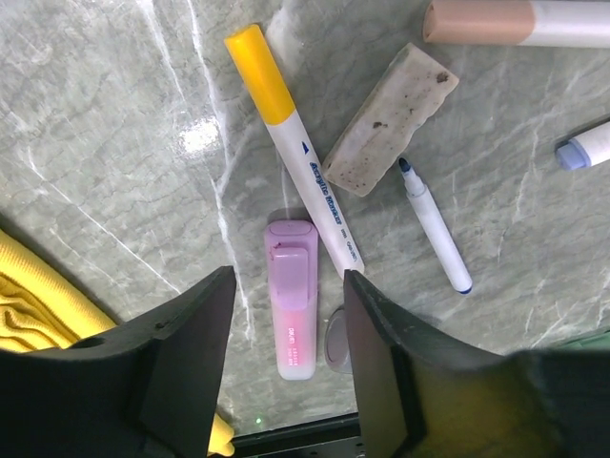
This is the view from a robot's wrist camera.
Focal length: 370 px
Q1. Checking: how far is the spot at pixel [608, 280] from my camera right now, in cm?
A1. 20.1 cm

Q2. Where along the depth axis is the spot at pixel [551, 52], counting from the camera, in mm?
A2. 127 mm

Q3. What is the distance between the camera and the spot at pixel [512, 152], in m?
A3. 0.151 m

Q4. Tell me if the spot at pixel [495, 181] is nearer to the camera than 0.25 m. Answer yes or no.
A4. yes

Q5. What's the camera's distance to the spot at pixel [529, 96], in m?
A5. 0.137 m

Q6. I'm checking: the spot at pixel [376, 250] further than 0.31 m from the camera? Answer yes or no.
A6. no

